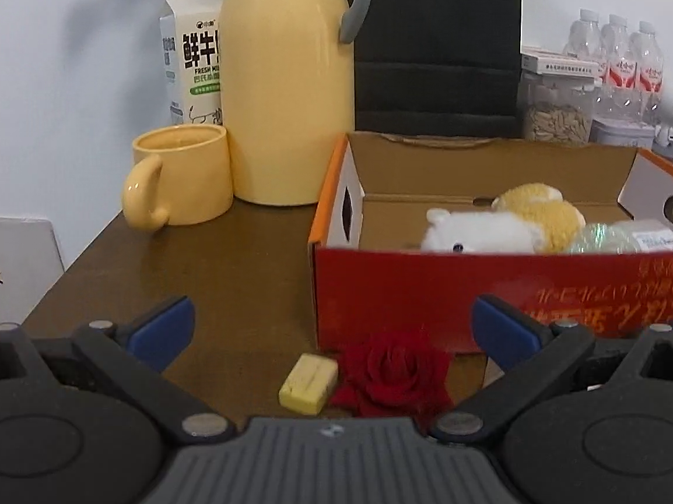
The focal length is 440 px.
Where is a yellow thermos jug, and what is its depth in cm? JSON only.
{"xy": [289, 25], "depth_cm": 37.4}
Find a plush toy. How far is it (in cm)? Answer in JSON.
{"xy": [454, 231], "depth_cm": 28.6}
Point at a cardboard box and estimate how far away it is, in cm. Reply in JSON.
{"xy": [373, 278], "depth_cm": 21.1}
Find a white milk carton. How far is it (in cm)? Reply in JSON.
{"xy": [189, 20], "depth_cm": 44.4}
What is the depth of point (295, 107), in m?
0.400
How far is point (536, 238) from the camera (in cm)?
26.0
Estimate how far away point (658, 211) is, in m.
0.343
